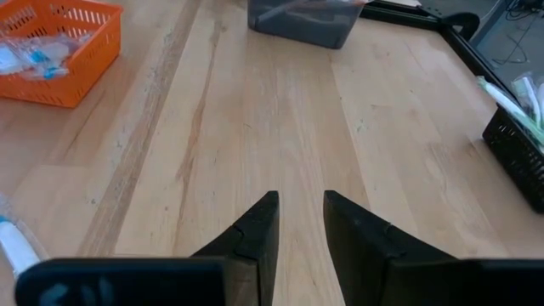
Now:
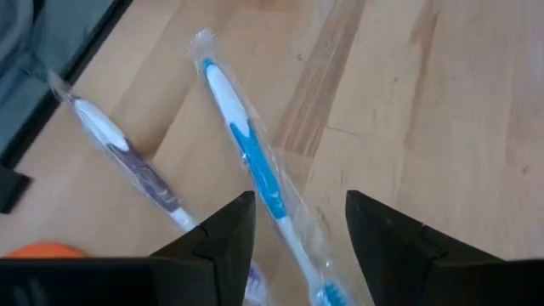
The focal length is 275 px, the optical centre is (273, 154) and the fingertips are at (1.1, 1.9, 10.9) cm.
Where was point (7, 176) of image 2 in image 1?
out of view
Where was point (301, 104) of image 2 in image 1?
[93, 240]
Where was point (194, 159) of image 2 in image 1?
out of view
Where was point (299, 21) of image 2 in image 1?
[94, 173]
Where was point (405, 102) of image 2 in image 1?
[172, 223]
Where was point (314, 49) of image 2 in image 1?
[106, 194]
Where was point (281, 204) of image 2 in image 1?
out of view
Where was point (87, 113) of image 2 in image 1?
out of view
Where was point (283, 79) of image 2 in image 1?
[78, 222]
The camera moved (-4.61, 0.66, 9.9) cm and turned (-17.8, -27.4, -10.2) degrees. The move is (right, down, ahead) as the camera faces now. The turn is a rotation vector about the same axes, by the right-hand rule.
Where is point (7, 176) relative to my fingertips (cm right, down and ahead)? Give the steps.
Match in image 1: out of view, so can't triangulate
Depth: about 17.1 cm
Right of the camera: about -16.8 cm
Down from the camera: about 1.4 cm
Offset = (right, down, depth) - fingertips = (-16.8, 1.4, 17.1) - (1.1, 1.9, 10.9) = (-17.9, -0.5, 6.2) cm
If I closed now, would that point be between the fingertips? no
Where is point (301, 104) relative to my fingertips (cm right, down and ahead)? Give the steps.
Match in image 1: (93, 240)
Lens distortion: small
Without the rotation = (93, 240) rotated by (17.8, 27.4, 10.2) degrees = (245, 128)
Parallax in x = 245 - 301 = -56 px
Pixels from centre = 245 - 273 = -28 px
Depth = (focal length * move right - pixels from centre * move ahead) / parallax = (275 * (-4.61) - (-28) * 9.9) / (-56) = (-1267.75 - (-277.2)) / (-56) = -990.55 / (-56) = 17.7 cm
Right of the camera = (x - centre x) * depth / focal length = (301 - 273) * 17.7 / 275 = 1.8 cm
Down from the camera = (y - centre y) * depth / focal length = (104 - 154) * 17.7 / 275 = -3.2 cm
Offset = (right, down, depth) - fingertips = (1.8, -3.2, 17.7) - (1.1, 1.9, 10.9) = (0.7, -5.1, 6.8) cm
If I closed now, would that point be between the fingertips? no
